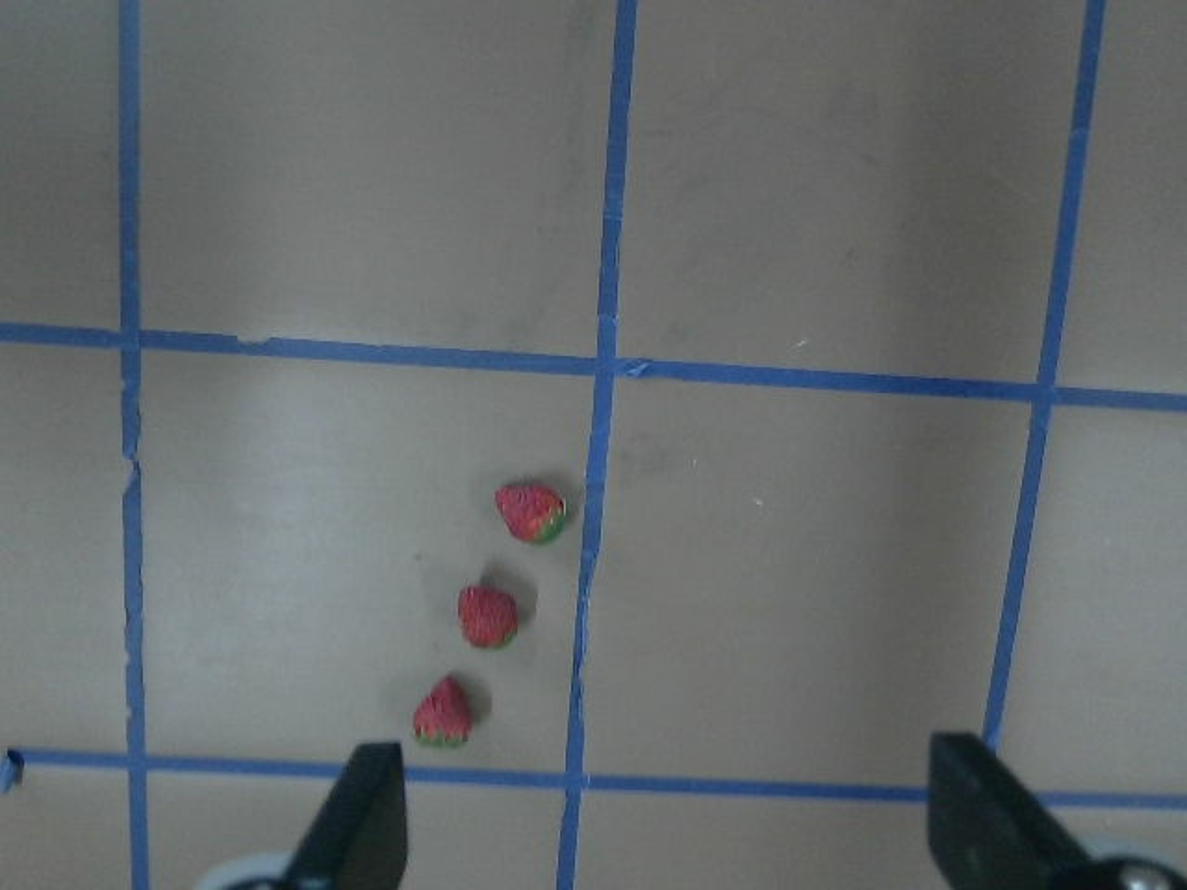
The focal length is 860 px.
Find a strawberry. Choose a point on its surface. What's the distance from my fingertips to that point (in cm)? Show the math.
Where the fingertips would meet: pixel (661, 757), depth ≈ 16.0 cm
Strawberry: pixel (442, 722), depth ≈ 45.6 cm
Ahead = object depth - fingertip depth = 45.6 - 16.0 = 29.6 cm
Right of the fingertips ≈ -9.4 cm
Down from the fingertips ≈ 8.8 cm
Distance = √(ahead² + right² + down²) = √(29.6² + (-9.4)² + 8.8²) = 32.3 cm
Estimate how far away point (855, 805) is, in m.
0.500
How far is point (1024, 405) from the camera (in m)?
0.462
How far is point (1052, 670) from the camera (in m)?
0.490
